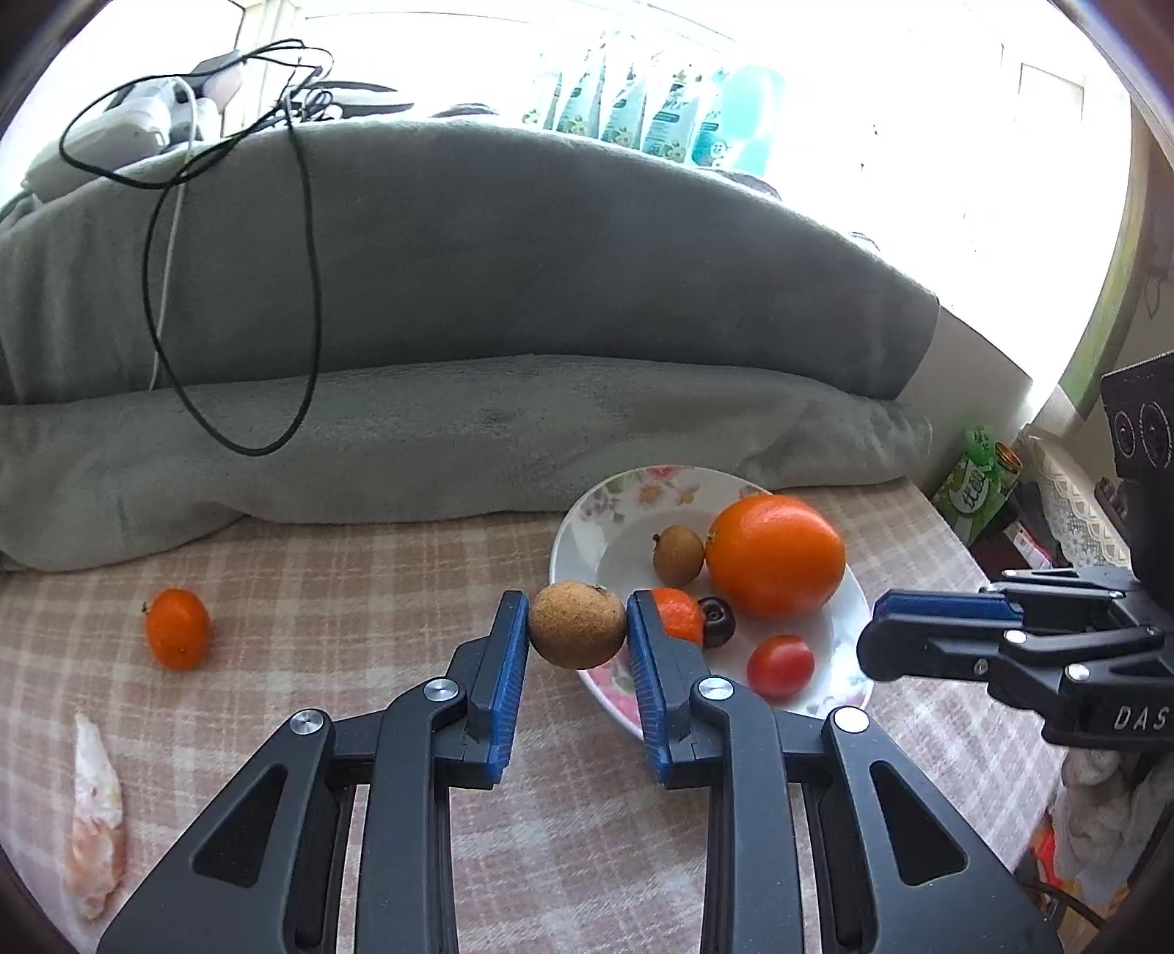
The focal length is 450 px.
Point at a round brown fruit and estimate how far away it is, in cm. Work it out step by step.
Pixel: (577, 624)
Endpoints: (577, 581), (577, 670)
Span in the image = 670 - 581 = 89 px
True span: about 2.3 cm
Distance from the camera = focal length * true span / span in the image = 450 * 2.3 / 89 = 11.6 cm
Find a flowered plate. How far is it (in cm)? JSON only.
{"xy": [588, 514], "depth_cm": 22.4}
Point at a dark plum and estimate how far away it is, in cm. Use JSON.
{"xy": [717, 621], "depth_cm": 19.5}
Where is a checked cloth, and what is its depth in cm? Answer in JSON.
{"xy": [353, 588], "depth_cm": 19.6}
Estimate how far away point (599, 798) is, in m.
0.151
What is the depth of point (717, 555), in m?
0.210
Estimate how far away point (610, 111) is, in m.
0.455
